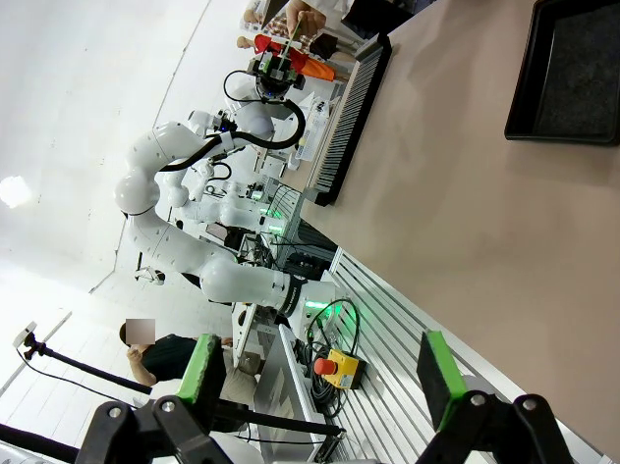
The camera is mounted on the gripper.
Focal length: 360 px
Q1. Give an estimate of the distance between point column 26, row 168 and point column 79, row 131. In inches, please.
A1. 44.3 inches

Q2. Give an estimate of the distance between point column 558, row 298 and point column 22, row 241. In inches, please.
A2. 245.4 inches

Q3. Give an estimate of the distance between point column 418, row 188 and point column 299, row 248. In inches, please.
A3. 64.0 inches

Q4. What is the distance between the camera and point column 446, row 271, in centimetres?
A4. 39.4 centimetres

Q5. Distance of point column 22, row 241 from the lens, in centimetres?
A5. 427.0 centimetres

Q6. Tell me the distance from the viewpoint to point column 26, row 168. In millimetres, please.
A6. 4163 millimetres

